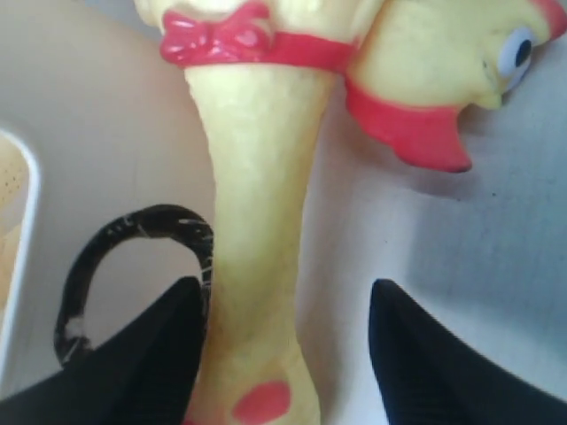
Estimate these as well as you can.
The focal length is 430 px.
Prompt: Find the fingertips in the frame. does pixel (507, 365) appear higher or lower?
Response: Lower.

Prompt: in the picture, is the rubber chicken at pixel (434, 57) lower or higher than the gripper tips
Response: Higher.

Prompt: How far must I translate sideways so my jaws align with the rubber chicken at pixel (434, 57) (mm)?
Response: Right 38 millimeters.

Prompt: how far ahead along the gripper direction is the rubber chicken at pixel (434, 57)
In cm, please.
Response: 1.8 centimeters.

